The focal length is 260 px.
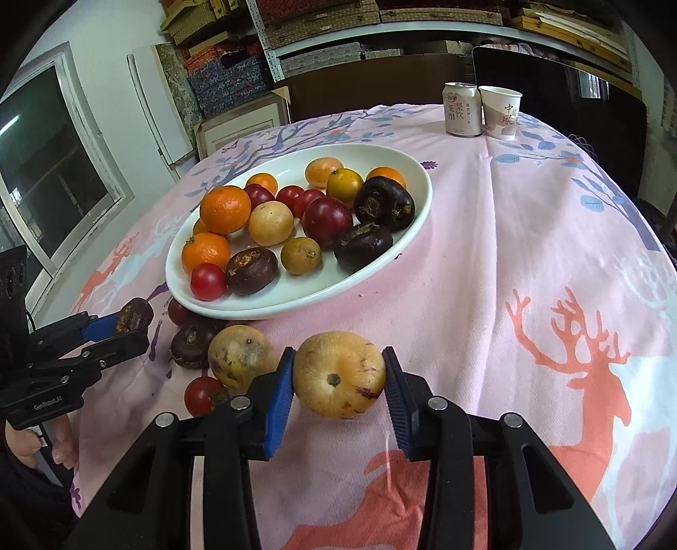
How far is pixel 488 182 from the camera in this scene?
0.231m

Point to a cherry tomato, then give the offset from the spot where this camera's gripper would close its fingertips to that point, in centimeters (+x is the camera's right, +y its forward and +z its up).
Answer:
(205, 396), offset (-7.7, -0.5, -2.4)

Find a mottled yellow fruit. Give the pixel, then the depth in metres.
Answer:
(239, 356), 0.125 metres

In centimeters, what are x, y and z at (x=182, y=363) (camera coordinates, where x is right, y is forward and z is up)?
(-11.0, 15.3, -5.2)

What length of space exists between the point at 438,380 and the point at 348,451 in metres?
0.058

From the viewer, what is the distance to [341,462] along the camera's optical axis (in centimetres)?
10.7

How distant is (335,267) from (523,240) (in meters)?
0.150

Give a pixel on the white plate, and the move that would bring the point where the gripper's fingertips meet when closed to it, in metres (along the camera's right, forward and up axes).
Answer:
(406,237), offset (0.039, 0.021, 0.067)

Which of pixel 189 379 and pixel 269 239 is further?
pixel 269 239

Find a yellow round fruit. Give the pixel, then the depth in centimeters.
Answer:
(339,381), 10.1 centimeters

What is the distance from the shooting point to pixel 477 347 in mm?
125

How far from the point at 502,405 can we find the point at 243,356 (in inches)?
5.40

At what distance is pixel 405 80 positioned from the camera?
2.709 feet

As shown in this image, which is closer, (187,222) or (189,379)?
(189,379)

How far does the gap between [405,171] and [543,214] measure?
138 mm

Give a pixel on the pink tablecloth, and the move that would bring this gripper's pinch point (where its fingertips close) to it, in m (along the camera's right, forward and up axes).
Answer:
[529,237], offset (0.149, 0.035, 0.077)

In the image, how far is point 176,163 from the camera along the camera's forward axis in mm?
1182

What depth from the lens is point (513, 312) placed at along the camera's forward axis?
0.134 metres

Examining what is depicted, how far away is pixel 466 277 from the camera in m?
0.160

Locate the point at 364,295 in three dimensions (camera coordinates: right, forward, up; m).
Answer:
(0.016, 0.176, -0.005)

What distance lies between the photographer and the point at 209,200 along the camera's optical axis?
0.632 ft

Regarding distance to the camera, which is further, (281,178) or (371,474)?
(281,178)
